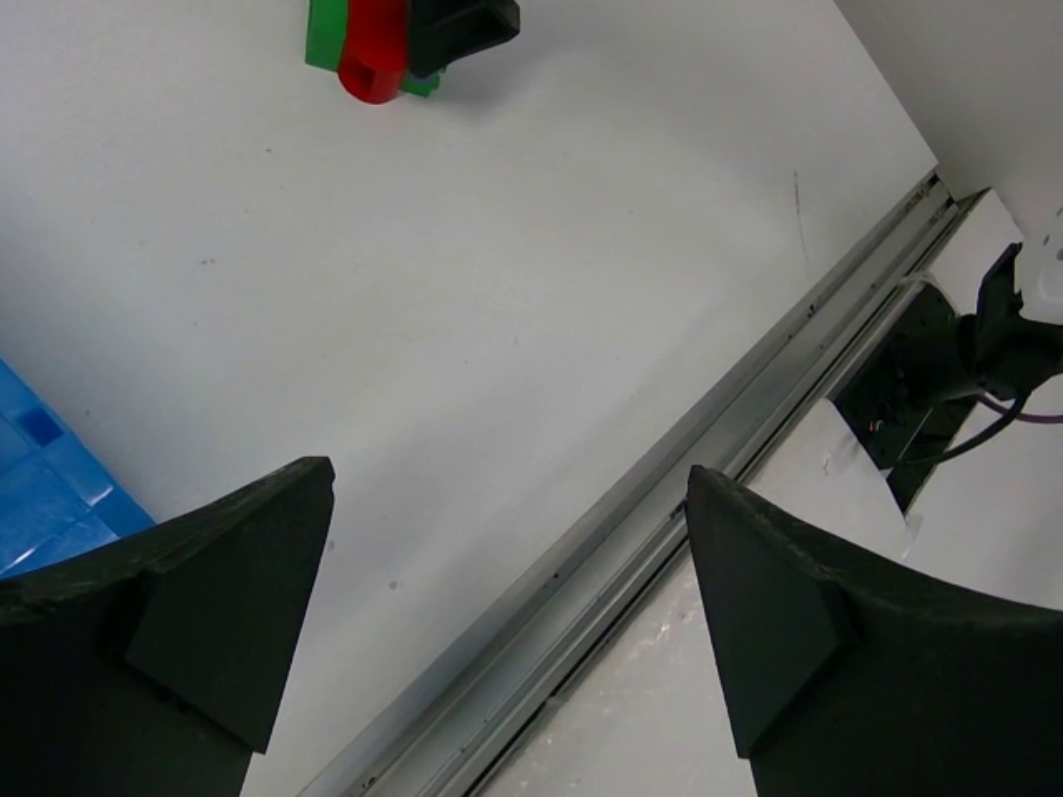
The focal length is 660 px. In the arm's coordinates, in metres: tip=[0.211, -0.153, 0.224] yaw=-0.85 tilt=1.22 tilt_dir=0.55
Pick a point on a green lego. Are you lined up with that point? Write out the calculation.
Green lego: pixel (326, 25)
Where the gripper would land, going straight down: (345, 547)
Gap right in the picture ~ -0.046 m
Gap up in the picture ~ 0.290 m
Picture right, in the arm's axes = (cos(yaw), sin(yaw)) = (cos(-0.85), sin(-0.85)) = (0.660, -0.751)
Picture up, in the arm's axes = (-sin(yaw), cos(yaw)) = (0.751, 0.660)
Move = gap right * picture right + gap up * picture up = -0.046 * (0.660, -0.751) + 0.290 * (0.751, 0.660) = (0.187, 0.226) m
Target = tip + move = (0.211, -0.153) + (0.187, 0.226) = (0.398, 0.073) m
Length of the move = sqrt(0.187**2 + 0.226**2) = 0.293 m
Lined up (within 0.02 m)? 0.293 >= 0.02, so no
